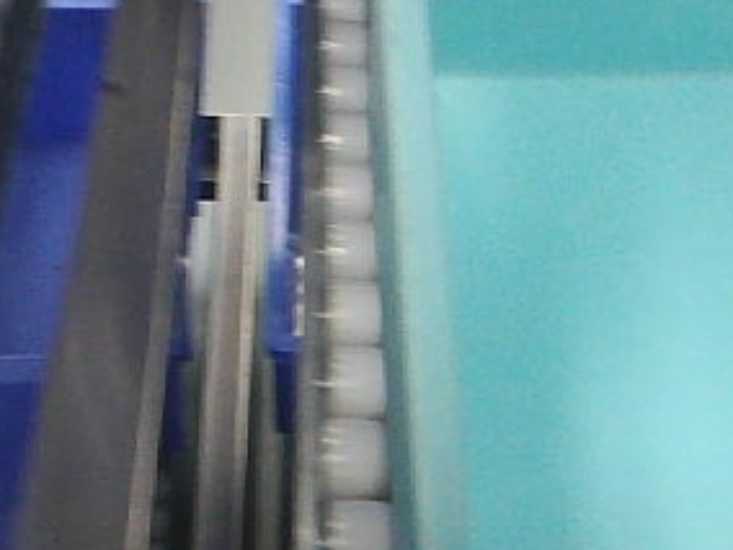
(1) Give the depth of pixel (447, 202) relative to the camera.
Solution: About 9 inches.
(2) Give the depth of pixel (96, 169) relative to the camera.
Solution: About 21 inches.
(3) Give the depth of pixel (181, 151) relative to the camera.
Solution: About 22 inches.
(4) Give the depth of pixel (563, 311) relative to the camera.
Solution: About 9 inches.
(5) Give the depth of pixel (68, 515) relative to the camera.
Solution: About 16 inches.
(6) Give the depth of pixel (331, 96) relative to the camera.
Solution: About 22 inches.
